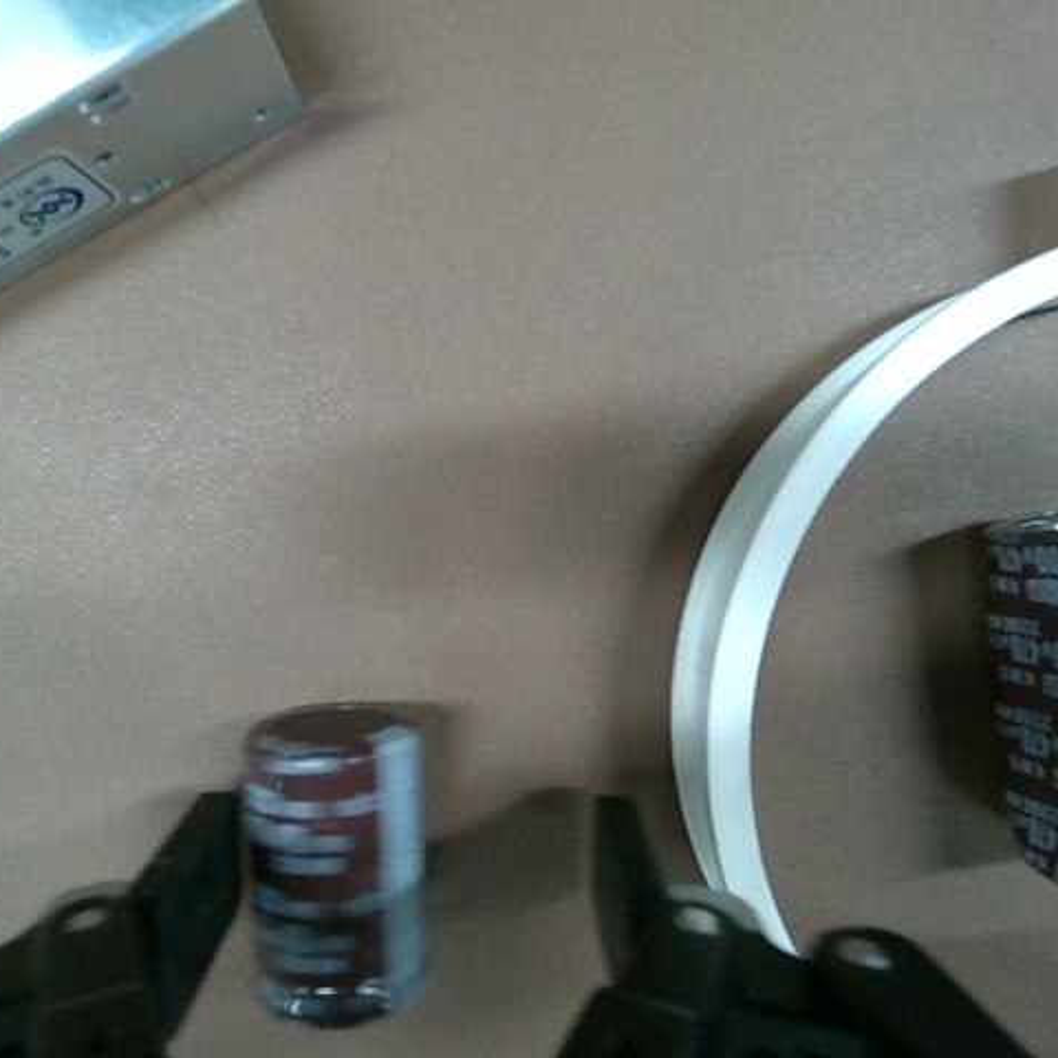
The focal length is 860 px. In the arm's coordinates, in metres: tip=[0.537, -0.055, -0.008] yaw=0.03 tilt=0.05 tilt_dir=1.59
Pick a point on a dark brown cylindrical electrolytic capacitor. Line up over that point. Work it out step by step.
Dark brown cylindrical electrolytic capacitor: pixel (336, 827)
Spot straight below the gripper: (414, 861)
Error right in the picture ≈ -0.009 m
Error up in the picture ≈ 0.018 m
Picture right, in the arm's axes = (cos(yaw), sin(yaw)) = (cos(0.03), sin(0.03)) = (1.000, 0.030)
Picture up, in the arm's axes = (-sin(yaw), cos(yaw)) = (-0.030, 1.000)
Move = error right × picture right + error up × picture up = -0.009 × (1.000, 0.030) + 0.018 × (-0.030, 1.000) = (-0.010, 0.018) m
Target = tip + move = (0.537, -0.055) + (-0.010, 0.018) = (0.527, -0.037) m
Distance to move = √((-0.010)² + 0.018²) = 0.021 m
Lined up before moving (within 0.02 m)? 0.021 ≥ 0.02, so no
